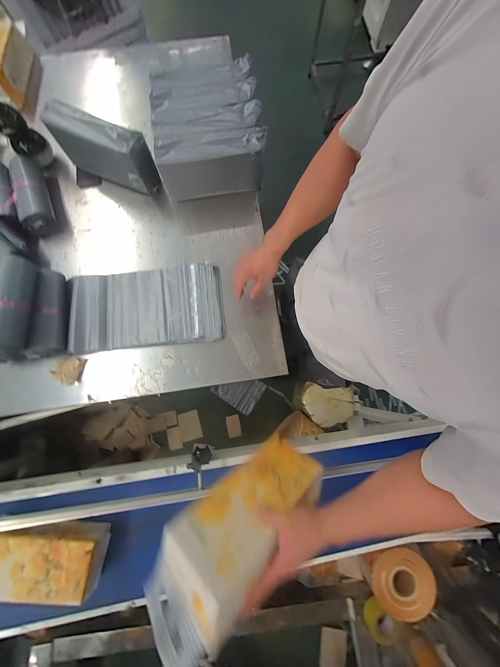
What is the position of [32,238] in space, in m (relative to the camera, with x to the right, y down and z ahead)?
(-0.703, -0.305, 0.709)

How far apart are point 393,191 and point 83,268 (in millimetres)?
810

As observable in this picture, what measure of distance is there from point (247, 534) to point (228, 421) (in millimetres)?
985

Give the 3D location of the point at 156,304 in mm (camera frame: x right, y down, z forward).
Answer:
(-276, -84, 644)

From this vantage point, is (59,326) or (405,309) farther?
(59,326)

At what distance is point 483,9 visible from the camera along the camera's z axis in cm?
14.3

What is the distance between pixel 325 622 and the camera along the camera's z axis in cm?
102.8

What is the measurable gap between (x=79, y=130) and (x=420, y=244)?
0.926 m

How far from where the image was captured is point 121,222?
0.719 metres

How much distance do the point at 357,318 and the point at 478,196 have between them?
0.525 feet

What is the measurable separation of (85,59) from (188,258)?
42.34 inches

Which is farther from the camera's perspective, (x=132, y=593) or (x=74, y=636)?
(x=74, y=636)

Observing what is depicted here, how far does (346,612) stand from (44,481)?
56.41 inches

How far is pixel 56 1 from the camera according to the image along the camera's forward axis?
1239 millimetres

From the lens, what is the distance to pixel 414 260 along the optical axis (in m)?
0.196

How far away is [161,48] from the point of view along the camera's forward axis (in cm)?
88.6

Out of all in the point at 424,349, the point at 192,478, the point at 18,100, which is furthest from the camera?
the point at 18,100

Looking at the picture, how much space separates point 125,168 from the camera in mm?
668

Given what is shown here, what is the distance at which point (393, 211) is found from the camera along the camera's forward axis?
204 millimetres

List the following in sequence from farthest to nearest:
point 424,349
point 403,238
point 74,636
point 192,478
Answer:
point 74,636 → point 192,478 → point 424,349 → point 403,238

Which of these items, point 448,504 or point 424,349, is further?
point 448,504

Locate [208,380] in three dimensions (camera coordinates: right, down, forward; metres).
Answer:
(-0.115, 0.130, 0.611)

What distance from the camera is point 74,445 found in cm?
124.6
